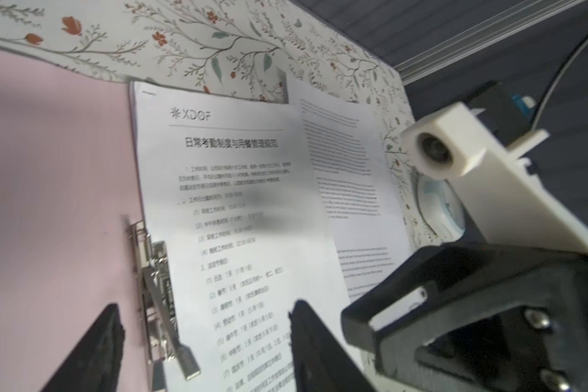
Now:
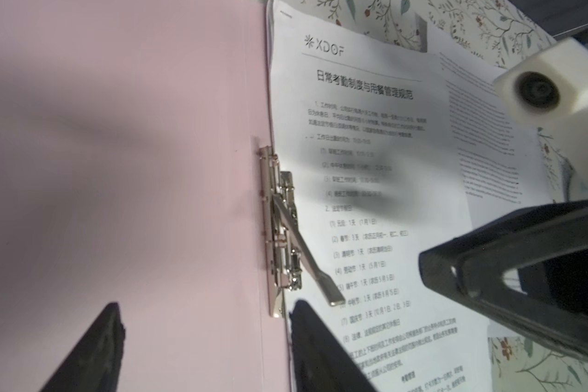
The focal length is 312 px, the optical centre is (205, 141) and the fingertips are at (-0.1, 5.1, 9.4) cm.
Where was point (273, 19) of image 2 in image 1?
[135, 99]
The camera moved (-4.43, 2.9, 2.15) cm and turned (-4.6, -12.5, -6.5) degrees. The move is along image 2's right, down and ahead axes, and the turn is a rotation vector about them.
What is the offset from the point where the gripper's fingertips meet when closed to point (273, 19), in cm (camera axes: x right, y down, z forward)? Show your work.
Match in image 1: (135, 99)
Lens distortion: small
With the camera's turn undone = (135, 99) rotated by (4.6, 12.5, 6.5) degrees = (210, 71)
Disparity in x = 210 - 273 = -63 px
Pixels from centre = 210 - 205 = 5 px
Depth = (focal length * move right - pixels from centre * move ahead) / disparity = (312 * (-4.43) - 5 * 2.15) / (-63) = (-1382.16 - 10.75) / (-63) = -1392.91 / (-63) = 22.1 cm
Right of the camera ~ 4.8 cm
Down from the camera ~ -8.1 cm
Offset = (right, down, depth) - fingertips = (4.8, -8.1, 22.1) - (-0.1, 5.1, 9.4) = (4.9, -13.2, 12.7) cm
Is that point where the fingertips would close? no
